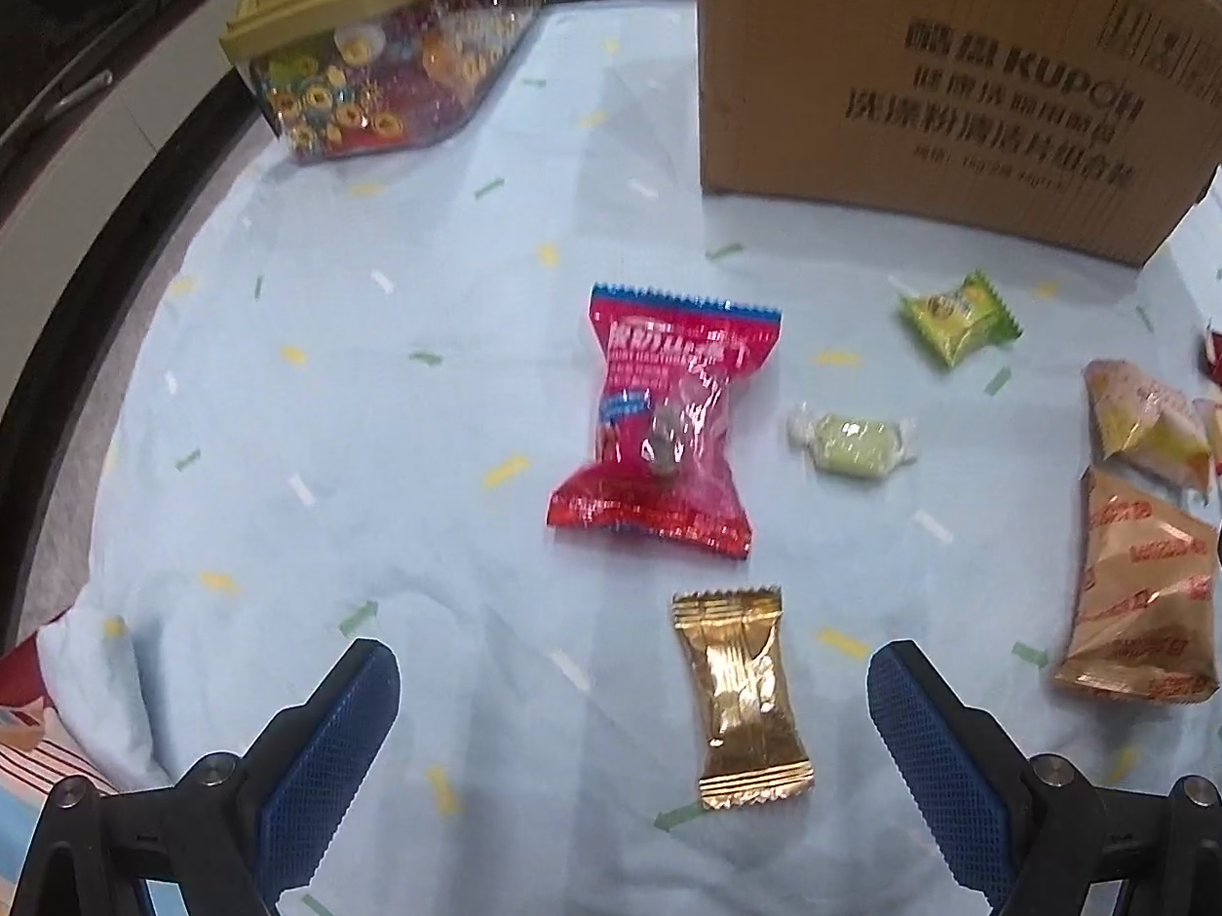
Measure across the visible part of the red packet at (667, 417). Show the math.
Physical span ≈ 7.1 cm
Opposite edges: (647, 535), (688, 297)
Span in pixels = sqrt((688 - 647)^2 + (535 - 297)^2) = 242 px
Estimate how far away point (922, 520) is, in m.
0.168
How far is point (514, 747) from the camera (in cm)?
15.0
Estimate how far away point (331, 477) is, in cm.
18.7
